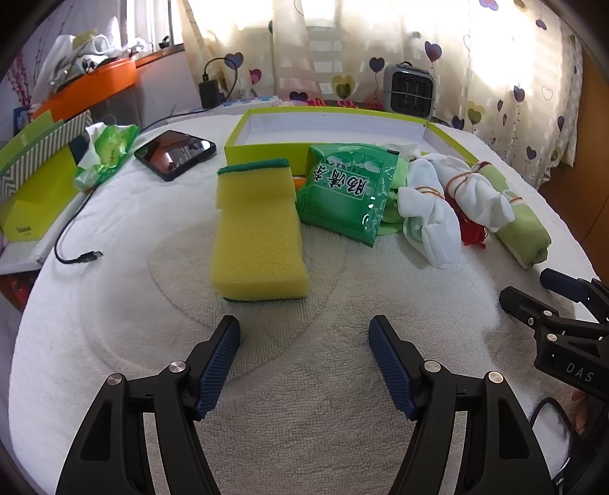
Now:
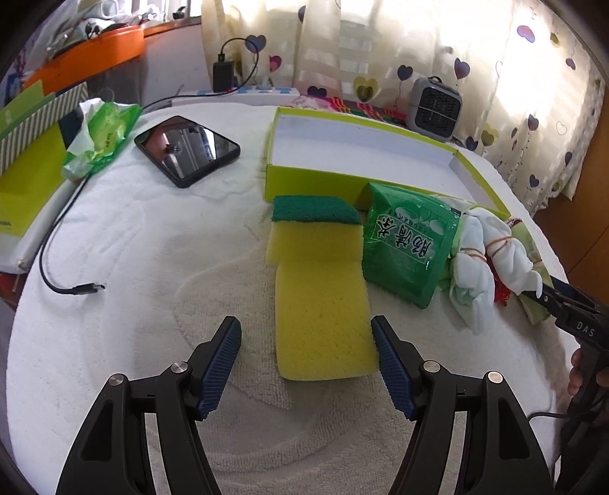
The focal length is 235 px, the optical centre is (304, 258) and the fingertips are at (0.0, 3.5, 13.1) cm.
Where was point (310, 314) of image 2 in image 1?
[242, 235]
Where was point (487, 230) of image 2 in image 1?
[442, 170]
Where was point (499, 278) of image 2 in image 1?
[465, 214]
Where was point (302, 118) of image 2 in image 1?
[272, 115]
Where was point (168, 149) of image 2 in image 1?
[160, 155]
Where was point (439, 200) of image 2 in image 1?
[376, 146]
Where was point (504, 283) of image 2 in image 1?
[471, 219]
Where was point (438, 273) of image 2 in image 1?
[379, 208]
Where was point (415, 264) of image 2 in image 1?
[353, 201]
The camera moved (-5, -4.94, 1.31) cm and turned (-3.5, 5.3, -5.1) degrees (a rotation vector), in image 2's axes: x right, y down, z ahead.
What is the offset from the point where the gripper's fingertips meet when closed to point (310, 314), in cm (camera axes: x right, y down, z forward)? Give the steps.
Match in image 1: (242, 235)
Lens distortion: small
Corrected for the turn = (242, 235) rotated by (3.5, -5.3, 5.1) degrees = (221, 213)
Shift in y = 213 - 314 = -101 px
Pixels from centre = 213 - 258 = -45 px
Depth = (focal length · move down - pixels from centre · move ahead) / shift = (235 · (-4.94) - (-45) · 1.31) / (-101) = (-1160.9 - (-58.95)) / (-101) = -1101.95 / (-101) = 10.9 cm
Right of the camera = (x - centre x) · depth / focal length = (310 - 304) · 10.9 / 235 = 0.3 cm
Down from the camera = (y - centre y) · depth / focal length = (314 - 258) · 10.9 / 235 = 2.6 cm
From the fingertips = (right, down, depth) - fingertips = (0.3, 2.6, 10.9) - (0.0, 3.5, 13.1) = (0.3, -0.9, -2.2) cm
If I closed now, would that point be between the fingertips? maybe
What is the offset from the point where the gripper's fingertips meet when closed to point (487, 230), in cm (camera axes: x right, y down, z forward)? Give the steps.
Match in image 1: (442, 170)
Lens distortion: too large to triangulate
Estimated depth ≈ 15.6 cm
Right of the camera ≈ 15.9 cm
Down from the camera ≈ -2.4 cm
From the fingertips = (right, down, depth) - fingertips = (15.9, -2.4, 15.6) - (0.0, 3.5, 13.1) = (15.9, -5.9, 2.5) cm
If I closed now, would that point be between the fingertips? no
